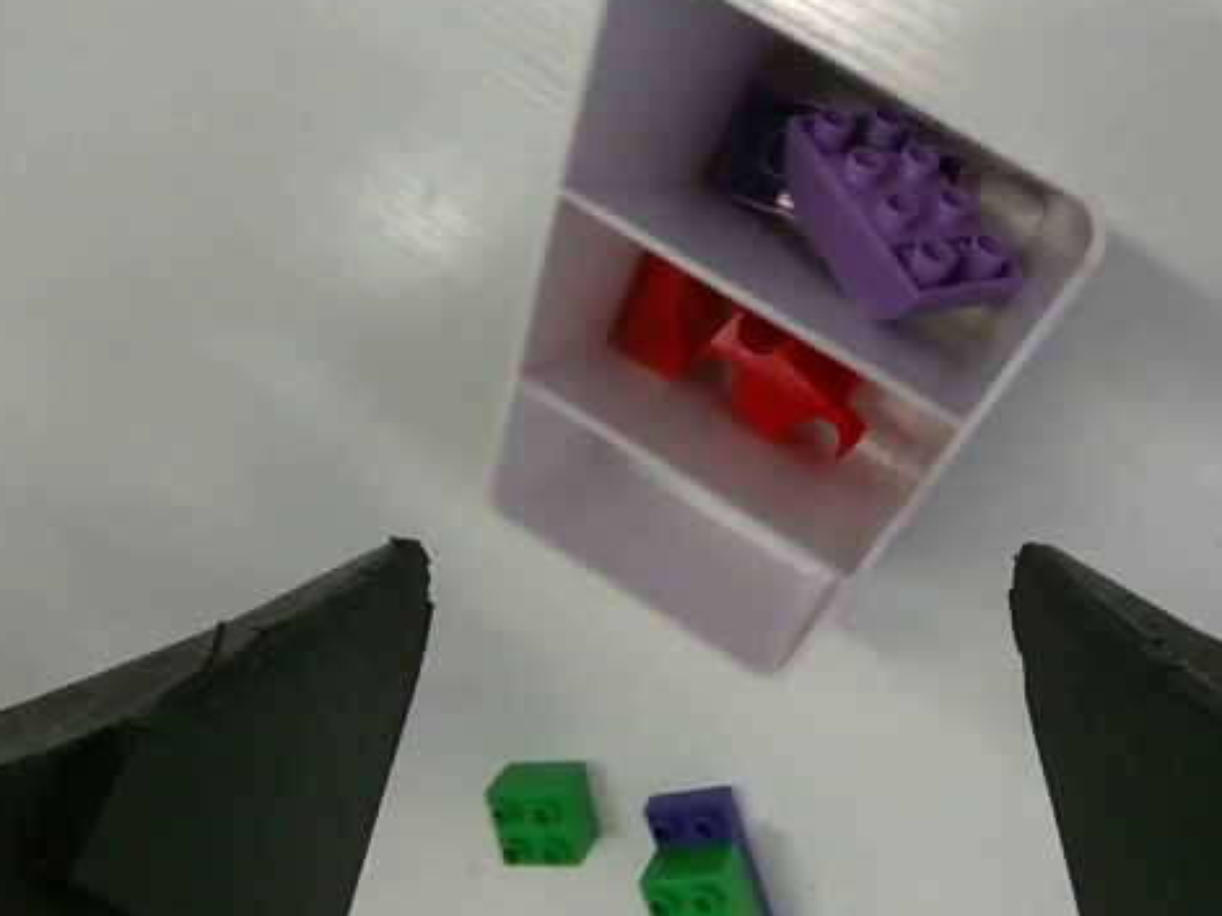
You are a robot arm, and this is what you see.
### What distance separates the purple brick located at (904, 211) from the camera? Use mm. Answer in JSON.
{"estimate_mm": 237}

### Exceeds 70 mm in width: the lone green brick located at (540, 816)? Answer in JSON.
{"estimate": false}

